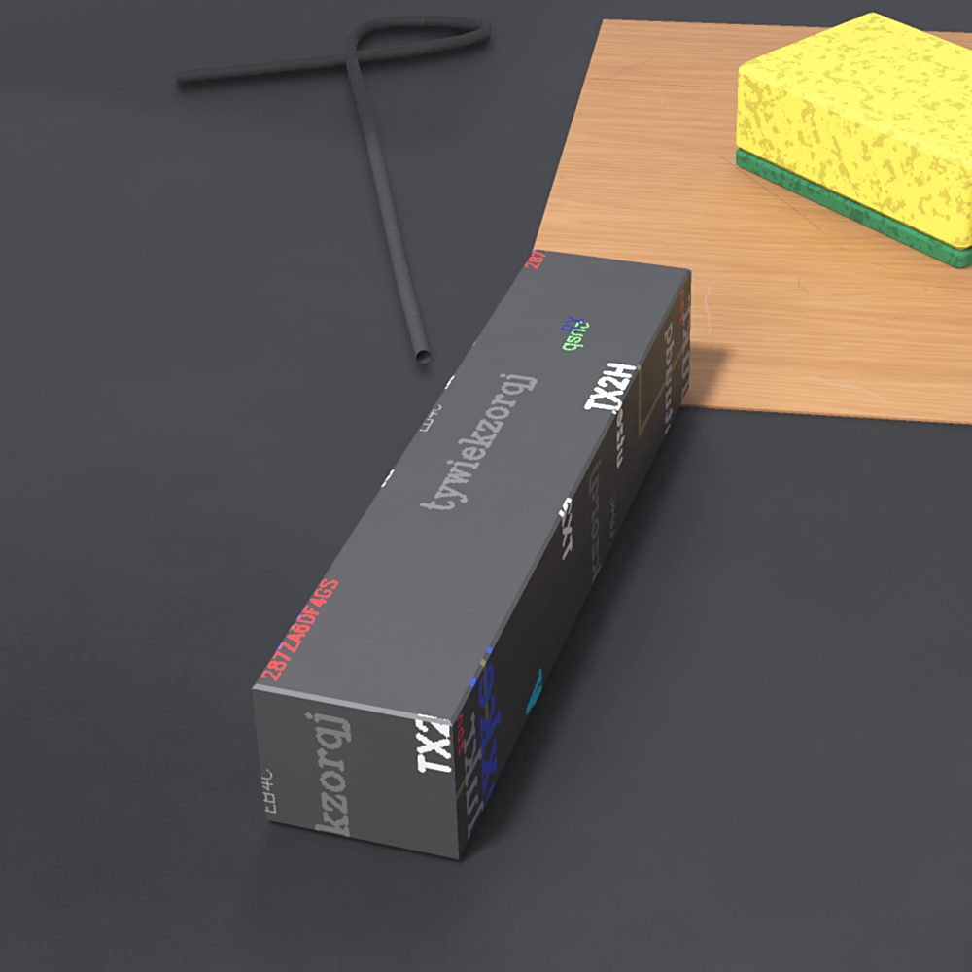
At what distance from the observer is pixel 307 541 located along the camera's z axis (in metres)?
0.614

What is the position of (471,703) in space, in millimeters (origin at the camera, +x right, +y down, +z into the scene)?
(-3, 46, 503)

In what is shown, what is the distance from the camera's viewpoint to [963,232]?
0.713 metres

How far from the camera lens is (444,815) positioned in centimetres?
50.6

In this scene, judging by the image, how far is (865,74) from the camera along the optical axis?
75.2 cm

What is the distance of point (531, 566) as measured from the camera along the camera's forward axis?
535 mm

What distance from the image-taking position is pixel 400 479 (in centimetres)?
56.6

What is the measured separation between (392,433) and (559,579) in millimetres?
111

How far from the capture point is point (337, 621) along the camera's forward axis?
521 millimetres

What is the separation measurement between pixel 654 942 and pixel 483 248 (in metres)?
0.303

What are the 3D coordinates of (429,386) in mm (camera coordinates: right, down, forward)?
(-16, -28, 675)

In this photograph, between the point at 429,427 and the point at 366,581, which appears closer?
the point at 366,581

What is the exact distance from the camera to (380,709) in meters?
0.496

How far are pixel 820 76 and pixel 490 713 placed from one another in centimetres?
31.2

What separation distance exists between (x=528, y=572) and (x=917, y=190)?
0.809 ft

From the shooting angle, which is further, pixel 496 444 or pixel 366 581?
pixel 496 444
